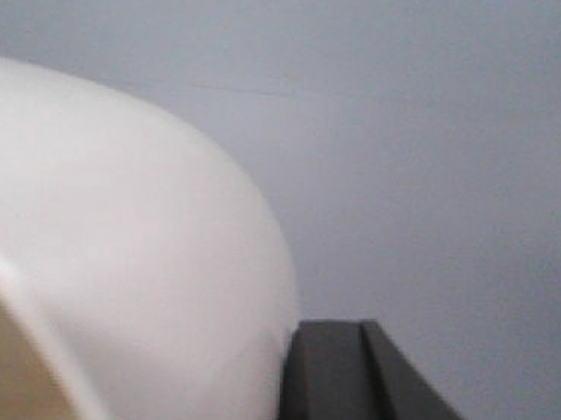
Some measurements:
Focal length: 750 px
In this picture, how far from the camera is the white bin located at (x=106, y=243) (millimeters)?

90 millimeters

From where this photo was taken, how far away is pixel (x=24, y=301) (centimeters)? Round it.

8 centimeters

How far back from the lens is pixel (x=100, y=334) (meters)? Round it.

0.08 meters

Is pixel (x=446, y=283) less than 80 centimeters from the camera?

No

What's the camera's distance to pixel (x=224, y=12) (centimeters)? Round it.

142 centimeters

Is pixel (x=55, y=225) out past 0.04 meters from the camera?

Yes

